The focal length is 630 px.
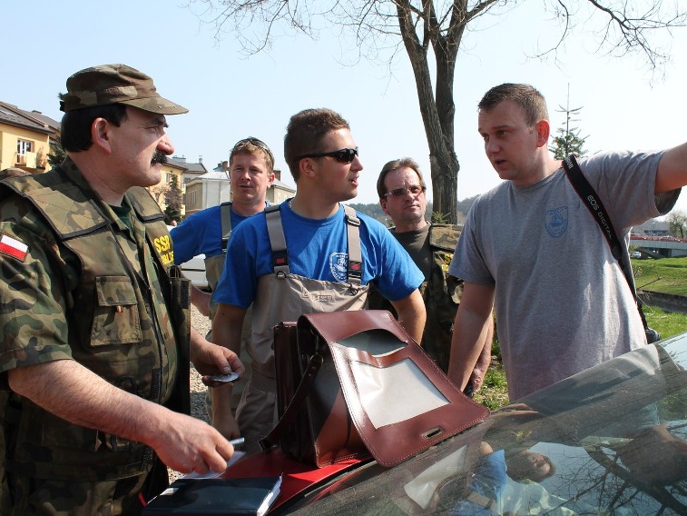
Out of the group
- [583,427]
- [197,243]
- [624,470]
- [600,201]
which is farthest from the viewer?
[197,243]

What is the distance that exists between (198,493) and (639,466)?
104cm

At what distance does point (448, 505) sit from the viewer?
1.33m

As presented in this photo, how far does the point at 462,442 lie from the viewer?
1.72m

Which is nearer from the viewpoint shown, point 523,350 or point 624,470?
point 624,470

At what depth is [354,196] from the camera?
2.98m

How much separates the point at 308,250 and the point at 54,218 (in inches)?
46.4

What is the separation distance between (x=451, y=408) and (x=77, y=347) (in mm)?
1170

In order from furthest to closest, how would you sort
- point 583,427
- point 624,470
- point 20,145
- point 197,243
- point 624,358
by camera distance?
point 20,145 > point 197,243 > point 624,358 > point 583,427 > point 624,470

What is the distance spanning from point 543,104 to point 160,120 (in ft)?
5.46

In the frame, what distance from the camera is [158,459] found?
223cm

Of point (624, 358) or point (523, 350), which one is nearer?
point (624, 358)

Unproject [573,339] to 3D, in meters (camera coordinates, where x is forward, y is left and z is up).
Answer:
(2.53, -0.93, -0.33)

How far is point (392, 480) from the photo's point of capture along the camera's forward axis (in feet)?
5.14

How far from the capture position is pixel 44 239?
1866 mm

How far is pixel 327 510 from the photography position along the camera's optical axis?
147 centimetres

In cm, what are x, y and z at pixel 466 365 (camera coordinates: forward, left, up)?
(302, -59, -52)

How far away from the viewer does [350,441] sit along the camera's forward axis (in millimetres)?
1834

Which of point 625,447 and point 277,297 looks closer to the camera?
point 625,447

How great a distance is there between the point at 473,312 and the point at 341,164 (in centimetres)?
96

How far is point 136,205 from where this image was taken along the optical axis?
8.03ft

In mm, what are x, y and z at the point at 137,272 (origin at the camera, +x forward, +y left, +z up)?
(2132, 699, -48)

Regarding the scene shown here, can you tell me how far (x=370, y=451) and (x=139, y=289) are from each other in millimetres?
965
